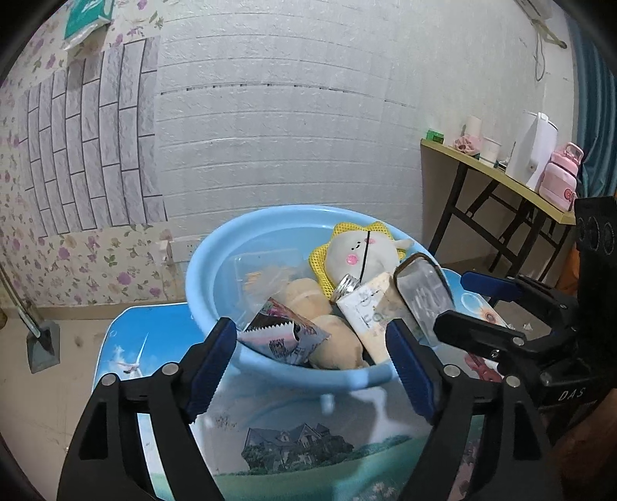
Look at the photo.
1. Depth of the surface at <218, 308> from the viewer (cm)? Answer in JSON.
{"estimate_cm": 20.0}
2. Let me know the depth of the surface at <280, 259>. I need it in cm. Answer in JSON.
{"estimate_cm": 31.0}
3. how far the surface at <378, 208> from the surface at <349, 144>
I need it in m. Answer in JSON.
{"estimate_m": 0.293}
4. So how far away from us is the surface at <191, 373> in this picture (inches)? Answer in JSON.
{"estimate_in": 2.7}
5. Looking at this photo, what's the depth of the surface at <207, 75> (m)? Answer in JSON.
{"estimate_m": 0.444}
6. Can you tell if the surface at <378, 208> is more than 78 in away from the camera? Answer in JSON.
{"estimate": false}
